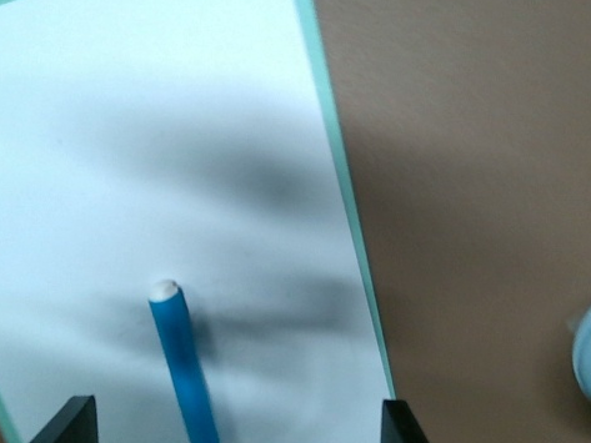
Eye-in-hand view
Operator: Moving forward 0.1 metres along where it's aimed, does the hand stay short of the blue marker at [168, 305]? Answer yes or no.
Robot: no
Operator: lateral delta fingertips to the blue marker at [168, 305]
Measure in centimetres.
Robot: 4.1 centimetres left, roughly.
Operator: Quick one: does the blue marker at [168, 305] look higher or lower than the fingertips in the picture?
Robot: The blue marker at [168, 305] is higher in the picture.
